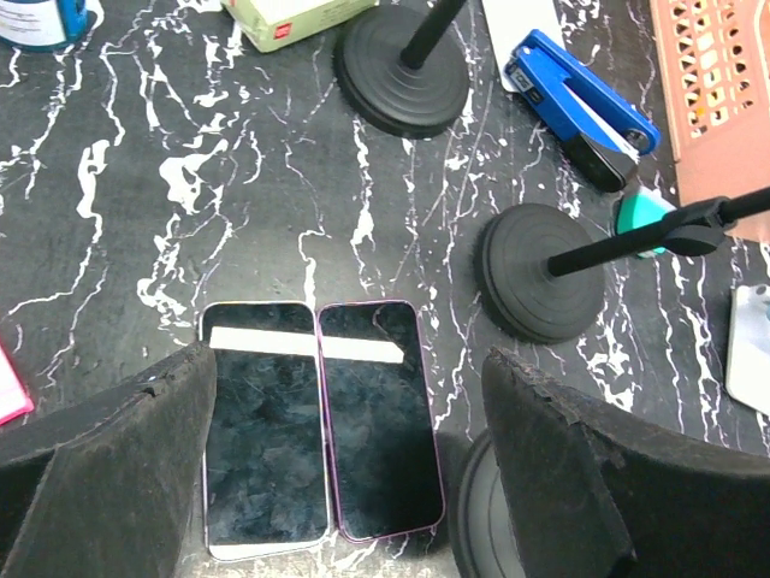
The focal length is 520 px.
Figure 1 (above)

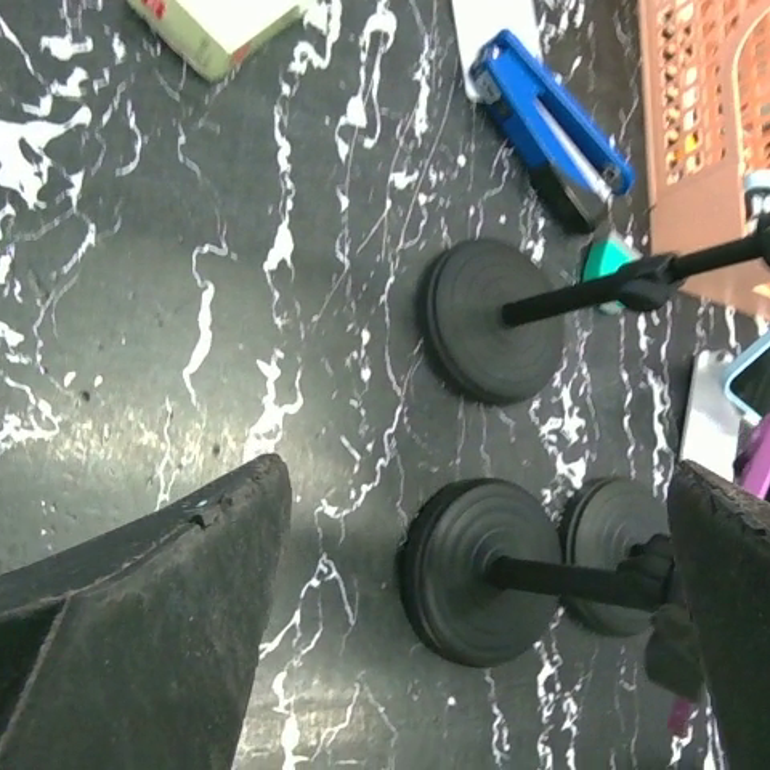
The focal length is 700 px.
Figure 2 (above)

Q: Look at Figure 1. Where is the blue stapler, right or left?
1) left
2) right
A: 2) right
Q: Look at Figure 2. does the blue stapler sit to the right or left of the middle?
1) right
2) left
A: 1) right
